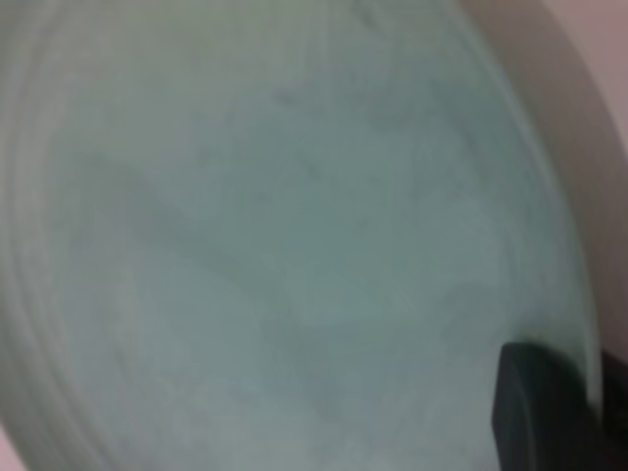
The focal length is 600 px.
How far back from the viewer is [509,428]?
108mm

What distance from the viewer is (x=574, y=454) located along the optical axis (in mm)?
86

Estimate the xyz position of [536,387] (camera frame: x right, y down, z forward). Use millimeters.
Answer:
(40, 26, 105)

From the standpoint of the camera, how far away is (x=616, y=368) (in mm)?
113

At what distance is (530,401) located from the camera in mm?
101

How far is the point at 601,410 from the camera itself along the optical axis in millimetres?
112

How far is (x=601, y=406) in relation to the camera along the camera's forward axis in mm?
112

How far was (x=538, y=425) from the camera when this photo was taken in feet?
0.31

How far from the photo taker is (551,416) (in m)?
0.10

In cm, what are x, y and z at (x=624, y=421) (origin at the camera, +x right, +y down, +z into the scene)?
(5.6, 3.2, 10.7)

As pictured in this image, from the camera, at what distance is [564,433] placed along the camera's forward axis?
3.60 inches
